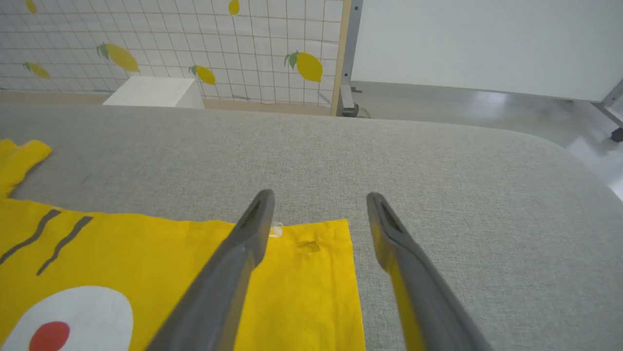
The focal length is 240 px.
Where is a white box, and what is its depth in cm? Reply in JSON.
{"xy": [151, 92], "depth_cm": 73.5}
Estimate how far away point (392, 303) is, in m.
0.163
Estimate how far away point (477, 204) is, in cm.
22.8
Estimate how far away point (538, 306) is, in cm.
16.9
